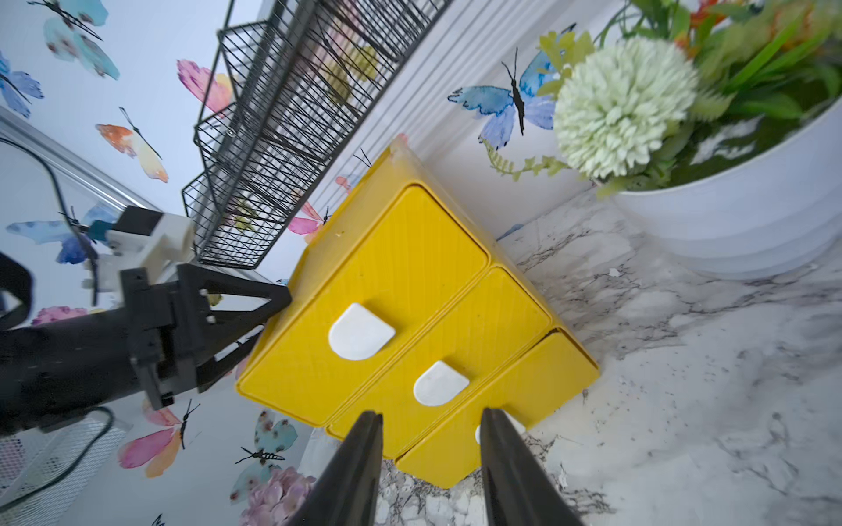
### Work out how far the yellow drawer at x=495, y=324 is from the camera's viewpoint.
(A) 11.6 cm (B) 21.0 cm (C) 38.3 cm
(B)

### What is the lateral distance, with direction, from the gripper tips to the yellow drawer at x=495, y=324?
(A) right by 5.0 cm (B) left by 5.0 cm
(A)

